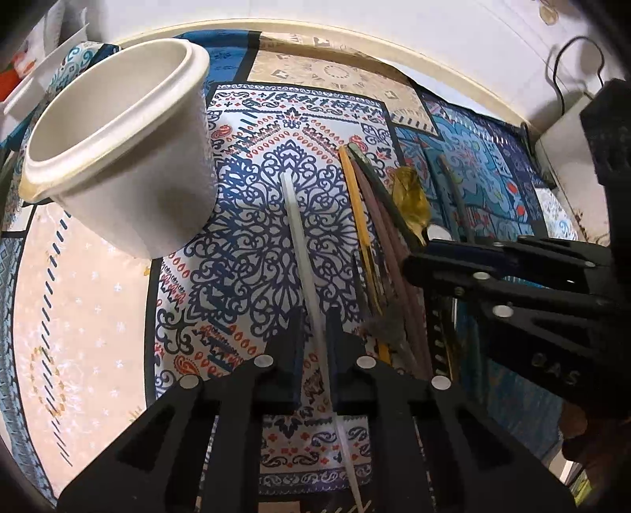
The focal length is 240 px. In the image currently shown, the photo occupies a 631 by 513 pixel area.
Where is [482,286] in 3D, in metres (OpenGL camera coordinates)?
(0.069, -0.013, -0.082)

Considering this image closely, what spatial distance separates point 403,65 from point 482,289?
317mm

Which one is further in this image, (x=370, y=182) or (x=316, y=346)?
(x=370, y=182)

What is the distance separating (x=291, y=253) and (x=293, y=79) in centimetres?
18.9

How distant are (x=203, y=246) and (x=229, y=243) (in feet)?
0.054

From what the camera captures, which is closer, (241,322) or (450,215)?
(241,322)

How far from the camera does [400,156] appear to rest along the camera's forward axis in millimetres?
190

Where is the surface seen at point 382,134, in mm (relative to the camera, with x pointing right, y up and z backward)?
(61, 109, -195)

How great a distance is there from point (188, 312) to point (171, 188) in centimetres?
6.7

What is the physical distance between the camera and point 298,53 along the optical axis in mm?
225

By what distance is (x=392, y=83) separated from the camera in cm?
24.0

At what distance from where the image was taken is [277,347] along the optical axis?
0.087 m

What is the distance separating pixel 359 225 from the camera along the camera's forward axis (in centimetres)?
15.7

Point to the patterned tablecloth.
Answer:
(99, 299)

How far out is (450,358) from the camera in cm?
13.8

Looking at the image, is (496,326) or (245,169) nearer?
(496,326)

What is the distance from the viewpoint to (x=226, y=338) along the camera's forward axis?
118 millimetres

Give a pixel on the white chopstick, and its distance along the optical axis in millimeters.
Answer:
(299,244), 142 millimeters

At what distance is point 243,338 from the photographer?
12.0 cm
